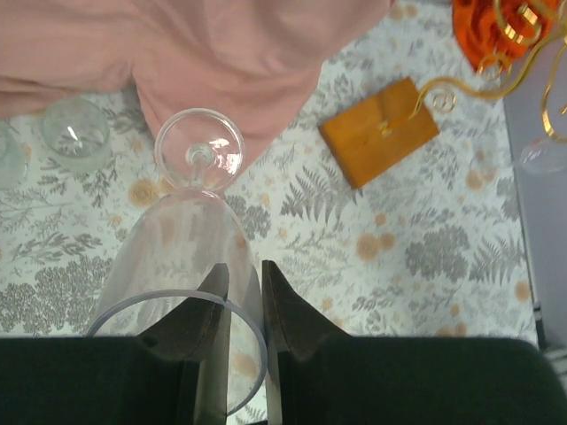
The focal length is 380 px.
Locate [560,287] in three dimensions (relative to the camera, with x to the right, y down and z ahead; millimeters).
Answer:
(564, 154, 816)

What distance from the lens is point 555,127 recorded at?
806mm

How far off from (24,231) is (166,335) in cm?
48.0

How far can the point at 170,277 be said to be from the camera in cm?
10.8

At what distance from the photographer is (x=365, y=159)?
644 millimetres

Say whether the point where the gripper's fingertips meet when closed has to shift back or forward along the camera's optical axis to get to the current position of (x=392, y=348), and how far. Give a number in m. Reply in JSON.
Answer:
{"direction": "back", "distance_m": 0.114}

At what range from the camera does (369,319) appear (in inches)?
24.82

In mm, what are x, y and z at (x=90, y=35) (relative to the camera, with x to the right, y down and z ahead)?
(-212, -195, 402)

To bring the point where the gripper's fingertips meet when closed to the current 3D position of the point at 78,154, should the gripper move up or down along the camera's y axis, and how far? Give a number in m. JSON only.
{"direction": "up", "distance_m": 0.091}

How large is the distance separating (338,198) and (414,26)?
38.9 centimetres

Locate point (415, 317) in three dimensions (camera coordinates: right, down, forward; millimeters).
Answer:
(225, 180, 667)

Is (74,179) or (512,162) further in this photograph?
(512,162)

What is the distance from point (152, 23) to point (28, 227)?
29.0 cm

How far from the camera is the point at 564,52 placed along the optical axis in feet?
2.58

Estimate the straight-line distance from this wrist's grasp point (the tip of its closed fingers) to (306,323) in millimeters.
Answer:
67

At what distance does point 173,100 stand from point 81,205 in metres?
0.18

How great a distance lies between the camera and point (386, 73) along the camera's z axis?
70.9 cm

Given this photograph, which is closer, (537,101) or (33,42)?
(33,42)

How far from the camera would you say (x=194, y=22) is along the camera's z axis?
0.40m

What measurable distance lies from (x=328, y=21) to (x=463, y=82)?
19.25 inches

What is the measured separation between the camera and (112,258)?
486 millimetres

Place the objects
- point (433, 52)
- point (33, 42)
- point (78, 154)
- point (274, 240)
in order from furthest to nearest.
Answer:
point (433, 52), point (274, 240), point (78, 154), point (33, 42)

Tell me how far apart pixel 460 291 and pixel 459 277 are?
0.03 meters

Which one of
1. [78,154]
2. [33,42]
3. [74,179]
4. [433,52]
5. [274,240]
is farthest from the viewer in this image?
[433,52]

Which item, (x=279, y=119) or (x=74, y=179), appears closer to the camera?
(x=74, y=179)

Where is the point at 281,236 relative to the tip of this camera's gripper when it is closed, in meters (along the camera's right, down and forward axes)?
(0.009, 0.017, 0.438)

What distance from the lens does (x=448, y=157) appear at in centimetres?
74.3
